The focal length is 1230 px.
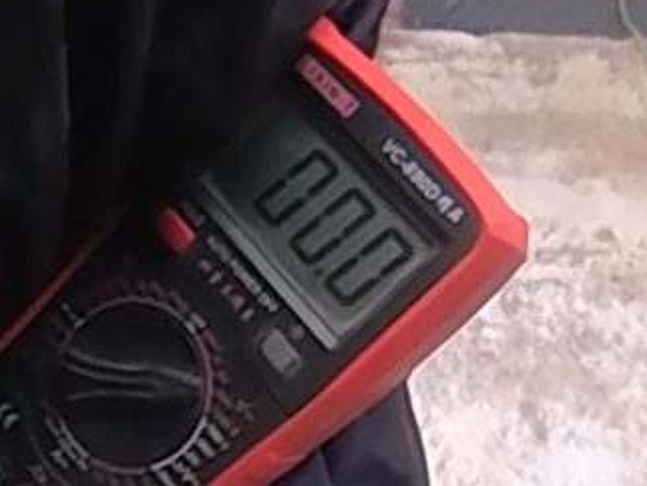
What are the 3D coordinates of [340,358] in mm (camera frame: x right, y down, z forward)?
(4, 30, 320)

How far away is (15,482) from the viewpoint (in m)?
0.343

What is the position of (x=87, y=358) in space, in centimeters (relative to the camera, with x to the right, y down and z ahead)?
(-6.6, 3.2, 33.8)

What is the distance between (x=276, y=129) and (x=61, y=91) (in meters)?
0.081

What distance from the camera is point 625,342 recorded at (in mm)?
1707

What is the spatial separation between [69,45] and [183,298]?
0.306 ft

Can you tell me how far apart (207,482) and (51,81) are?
12.0 centimetres

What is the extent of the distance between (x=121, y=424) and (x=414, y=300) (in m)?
0.088

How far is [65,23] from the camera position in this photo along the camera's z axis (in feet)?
0.842

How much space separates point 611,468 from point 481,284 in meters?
1.354

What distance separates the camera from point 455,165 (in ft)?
1.039

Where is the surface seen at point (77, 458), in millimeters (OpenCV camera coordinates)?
(-69, 60, 337)

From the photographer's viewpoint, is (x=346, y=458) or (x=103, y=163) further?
(x=346, y=458)

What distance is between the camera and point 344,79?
1.075ft

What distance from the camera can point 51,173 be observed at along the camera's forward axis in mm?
284

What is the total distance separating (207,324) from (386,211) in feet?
0.186

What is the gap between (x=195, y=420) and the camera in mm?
329

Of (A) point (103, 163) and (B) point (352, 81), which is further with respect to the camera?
(B) point (352, 81)

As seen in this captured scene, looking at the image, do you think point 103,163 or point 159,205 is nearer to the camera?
point 103,163

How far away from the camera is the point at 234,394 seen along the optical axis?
0.327 metres

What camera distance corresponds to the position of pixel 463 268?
0.314 meters
